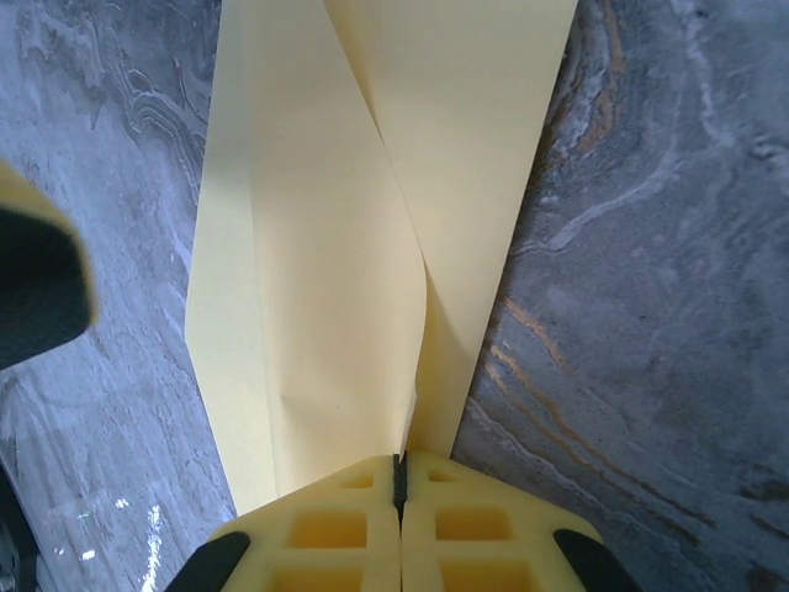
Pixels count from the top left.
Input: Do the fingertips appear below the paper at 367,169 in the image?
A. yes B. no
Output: A
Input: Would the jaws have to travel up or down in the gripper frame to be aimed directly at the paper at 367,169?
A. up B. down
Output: A
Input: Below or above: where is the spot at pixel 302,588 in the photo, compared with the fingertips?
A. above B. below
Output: B
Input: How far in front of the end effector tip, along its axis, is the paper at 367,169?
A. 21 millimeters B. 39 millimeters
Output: A
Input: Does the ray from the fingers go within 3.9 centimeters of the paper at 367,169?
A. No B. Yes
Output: A
